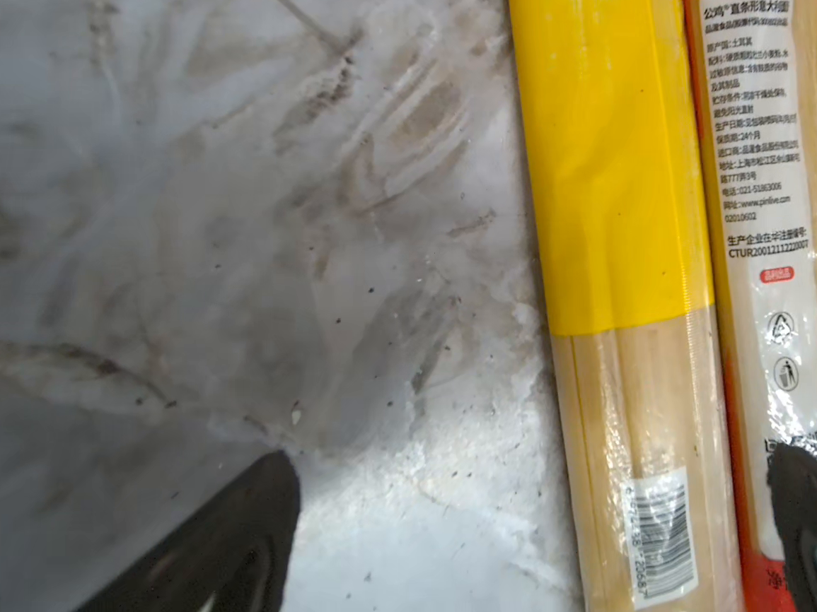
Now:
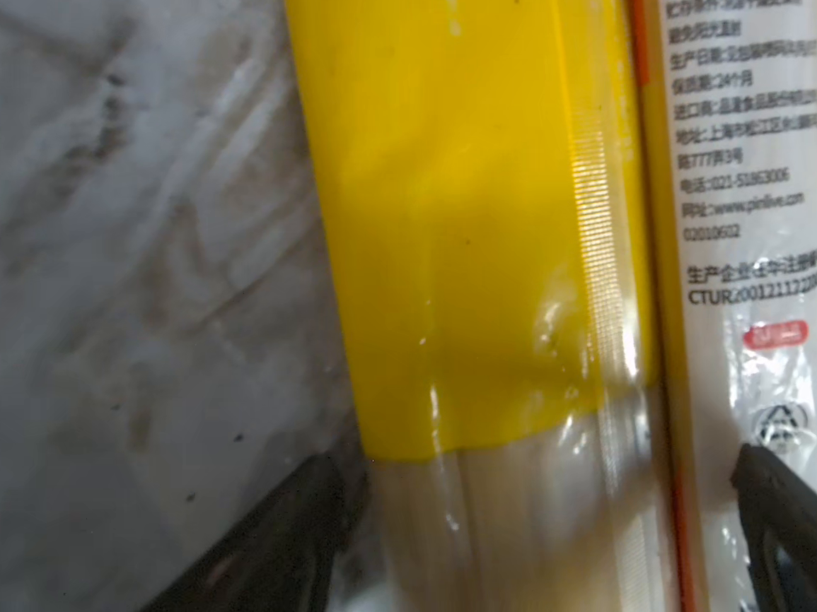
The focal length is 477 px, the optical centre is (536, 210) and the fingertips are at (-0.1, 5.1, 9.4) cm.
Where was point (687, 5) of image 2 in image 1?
[723, 98]
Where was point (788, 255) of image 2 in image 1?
[782, 230]
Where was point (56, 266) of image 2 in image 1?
[299, 155]
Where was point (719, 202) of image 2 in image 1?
[743, 200]
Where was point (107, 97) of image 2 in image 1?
[343, 68]
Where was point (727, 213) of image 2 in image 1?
[748, 206]
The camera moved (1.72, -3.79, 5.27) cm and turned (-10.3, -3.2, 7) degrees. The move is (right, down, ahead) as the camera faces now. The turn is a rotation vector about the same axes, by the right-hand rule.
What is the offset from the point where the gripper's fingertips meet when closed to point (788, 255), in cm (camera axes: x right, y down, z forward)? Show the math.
Match in image 1: (782, 230)
Lens distortion: small
Without the rotation = (782, 230) rotated by (10.3, 3.2, -7) degrees = (816, 110)
Shift in y = 110 − 255 = -145 px
Pixels from centre = 110 − 210 = -100 px
Depth = (focal length × move down − pixels from centre × move ahead) / shift = (477 × (-3.79) − (-100) × 5.27) / (-145) = (-1807.83 − (-527)) / (-145) = -1280.83 / (-145) = 8.8 cm
Right of the camera = (x − centre x) × depth / focal length = (788 − 536) × 8.8 / 477 = 4.6 cm
Down from the camera = (y − centre y) × depth / focal length = (255 − 210) × 8.8 / 477 = 0.8 cm
From the fingertips = (right, down, depth) − fingertips = (4.6, 0.8, 8.8) − (-0.1, 5.1, 9.4) = (4.7, -4.3, -0.6) cm
Between the fingers? no
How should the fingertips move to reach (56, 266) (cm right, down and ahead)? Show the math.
Match in image 1: (299, 155)
Lens distortion: small
Without the rotation = (299, 155) rotated by (10.3, 3.2, -7) degrees = (314, 97)
Shift in x = 314 − 56 = 258 px
Pixels from centre = 314 − 536 = -222 px
Depth = (focal length × move right − pixels from centre × move ahead) / shift = (477 × 1.72 − (-222) × 5.27) / 258 = (820.44 − (-1169.94)) / 258 = 1990.38 / 258 = 7.7 cm
Right of the camera = (x − centre x) × depth / focal length = (56 − 536) × 7.7 / 477 = -7.7 cm
Down from the camera = (y − centre y) × depth / focal length = (266 − 210) × 7.7 / 477 = 0.9 cm
From the fingertips = (right, down, depth) − fingertips = (-7.7, 0.9, 7.7) − (-0.1, 5.1, 9.4) = (-7.6, -4.2, -1.7) cm
Between the fingers? no
